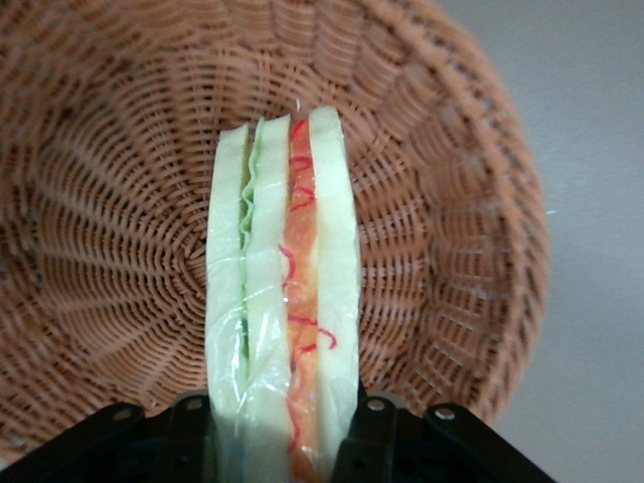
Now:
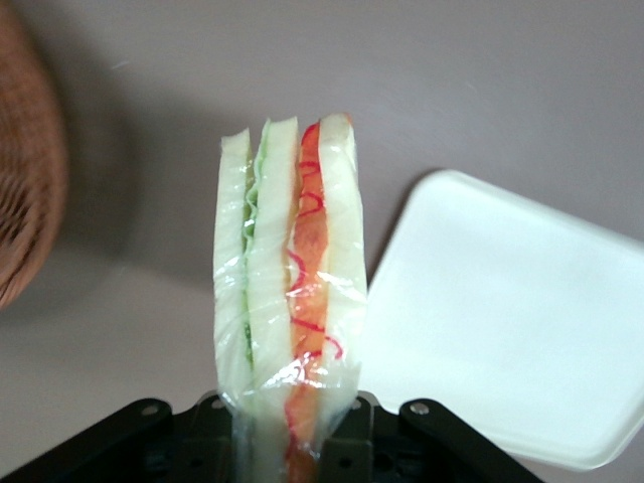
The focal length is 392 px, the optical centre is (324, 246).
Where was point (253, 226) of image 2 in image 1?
moved
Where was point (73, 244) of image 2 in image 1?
hidden
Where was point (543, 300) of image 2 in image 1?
out of view
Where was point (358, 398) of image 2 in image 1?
on the gripper
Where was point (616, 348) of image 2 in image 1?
out of view
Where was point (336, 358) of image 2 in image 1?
moved
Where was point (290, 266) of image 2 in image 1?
moved
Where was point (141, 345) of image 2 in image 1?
out of view
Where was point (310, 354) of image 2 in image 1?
moved
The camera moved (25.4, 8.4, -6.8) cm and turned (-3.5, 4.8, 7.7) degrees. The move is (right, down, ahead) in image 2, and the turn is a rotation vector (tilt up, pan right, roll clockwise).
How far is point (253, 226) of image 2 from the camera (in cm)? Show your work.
Match in image 1: it moved, so can't triangulate
Depth by eye ≈ 12.1 cm
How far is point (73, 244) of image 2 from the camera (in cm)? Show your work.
Match in image 1: hidden, so can't triangulate
Depth by eye ≈ 32.3 cm
